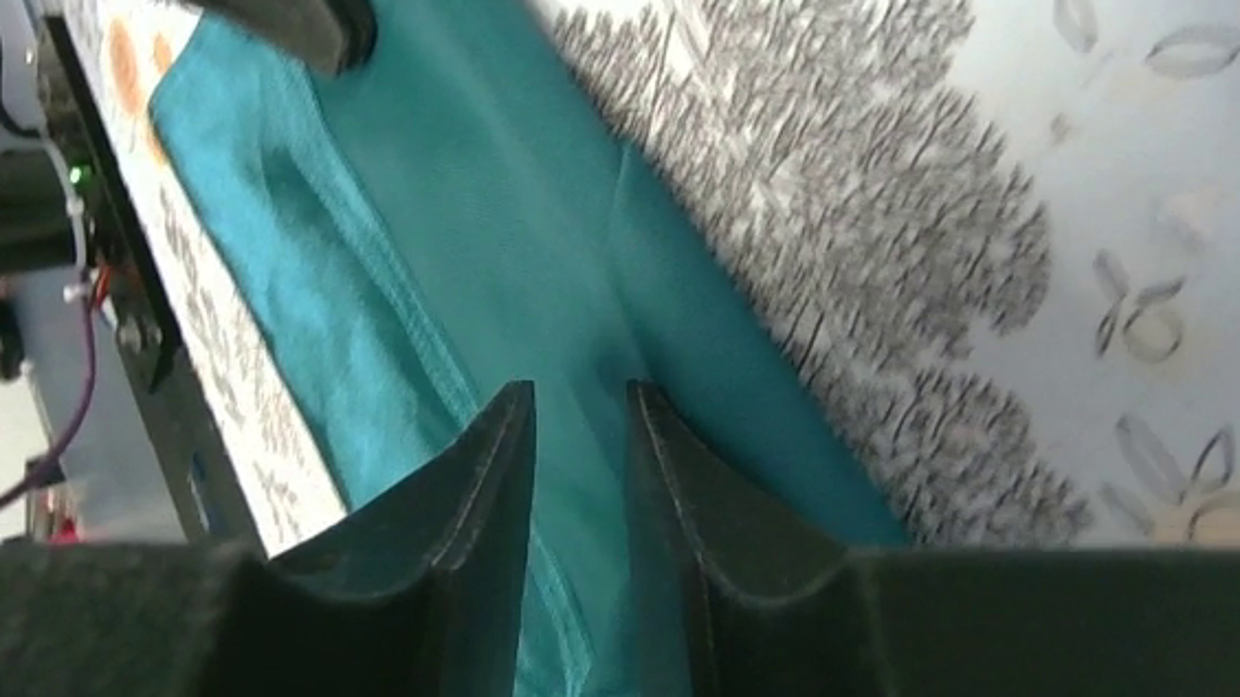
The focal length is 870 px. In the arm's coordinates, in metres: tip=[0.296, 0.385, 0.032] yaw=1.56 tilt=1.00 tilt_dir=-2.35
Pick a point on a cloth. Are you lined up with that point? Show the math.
Cloth: pixel (436, 229)
Where the gripper would land if lowered vertically: (637, 380)
Error right in the picture: about -0.054 m
Error up in the picture: about 0.021 m
Picture right, in the arm's axes = (cos(yaw), sin(yaw)) = (cos(1.56), sin(1.56)) = (0.011, 1.000)
Picture up, in the arm's axes = (-sin(yaw), cos(yaw)) = (-1.000, 0.011)
Move = error right * picture right + error up * picture up = -0.054 * (0.011, 1.000) + 0.021 * (-1.000, 0.011) = (-0.022, -0.054) m
New position = tip + move = (0.296, 0.385) + (-0.022, -0.054) = (0.274, 0.331) m
Distance to move = sqrt((-0.022)^2 + (-0.054)^2) = 0.058 m
Lined up (within 0.02 m)? 0.058 >= 0.02, so no
